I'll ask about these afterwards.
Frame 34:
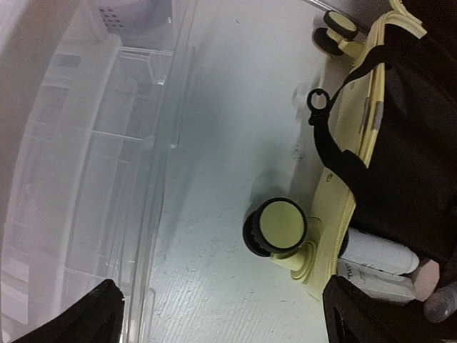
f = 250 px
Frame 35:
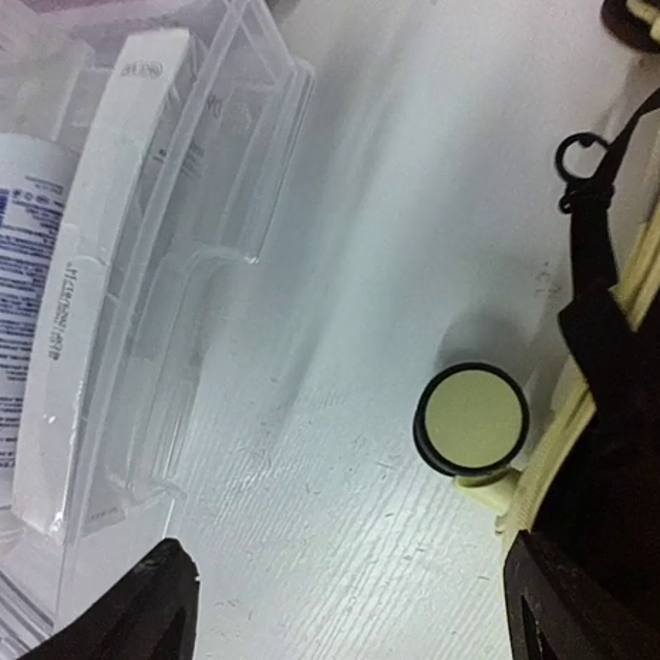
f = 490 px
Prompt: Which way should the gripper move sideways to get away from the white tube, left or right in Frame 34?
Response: left

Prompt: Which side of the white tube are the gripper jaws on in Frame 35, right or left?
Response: right

